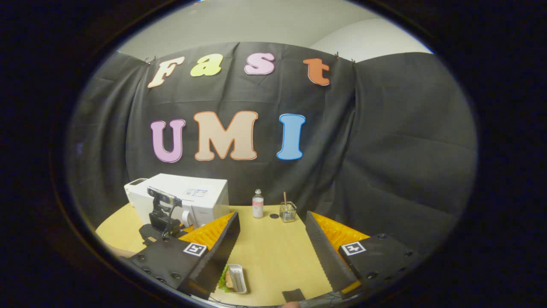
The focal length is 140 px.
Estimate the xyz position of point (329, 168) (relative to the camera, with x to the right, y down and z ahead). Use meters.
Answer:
(0.376, 0.088, 0.872)

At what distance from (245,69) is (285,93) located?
32.4cm

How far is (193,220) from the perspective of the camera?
379 millimetres

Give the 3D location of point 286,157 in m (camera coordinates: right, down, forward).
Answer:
(0.075, 0.002, 0.810)

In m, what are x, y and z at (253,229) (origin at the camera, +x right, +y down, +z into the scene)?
(-0.107, 0.408, 0.592)

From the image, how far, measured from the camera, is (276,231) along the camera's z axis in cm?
59.1

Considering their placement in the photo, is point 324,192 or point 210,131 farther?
point 324,192

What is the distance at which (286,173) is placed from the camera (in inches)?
33.28

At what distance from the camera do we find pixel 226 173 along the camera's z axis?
767mm

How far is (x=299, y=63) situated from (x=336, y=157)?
78.0 cm

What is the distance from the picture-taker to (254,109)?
0.73 metres

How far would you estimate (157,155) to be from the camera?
25.88 inches

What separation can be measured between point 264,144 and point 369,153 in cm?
61.4

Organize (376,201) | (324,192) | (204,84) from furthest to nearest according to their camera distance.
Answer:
(324,192) > (204,84) > (376,201)

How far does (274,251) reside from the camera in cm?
44.2

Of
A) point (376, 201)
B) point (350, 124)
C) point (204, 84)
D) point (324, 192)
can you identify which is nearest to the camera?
point (376, 201)

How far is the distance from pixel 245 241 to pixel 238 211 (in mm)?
267

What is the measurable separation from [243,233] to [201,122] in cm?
71.7

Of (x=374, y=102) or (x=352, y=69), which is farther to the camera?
(x=352, y=69)

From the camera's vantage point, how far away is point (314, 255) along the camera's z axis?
1.343 ft

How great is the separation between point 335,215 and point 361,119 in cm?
79.5

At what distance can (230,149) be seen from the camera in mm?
747
